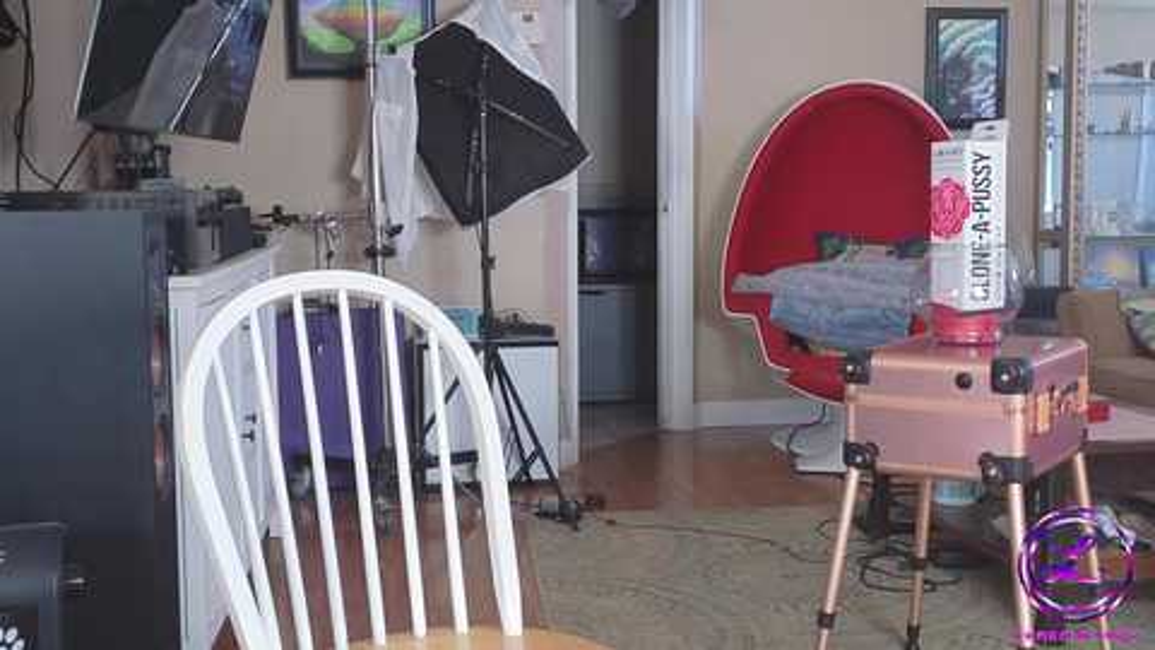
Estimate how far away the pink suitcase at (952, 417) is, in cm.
190.3
